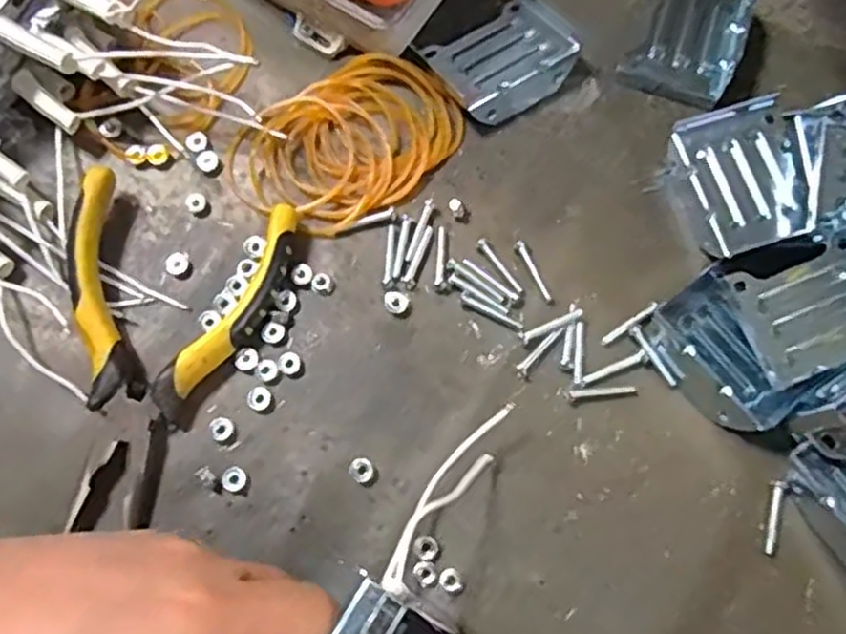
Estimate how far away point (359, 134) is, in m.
0.316
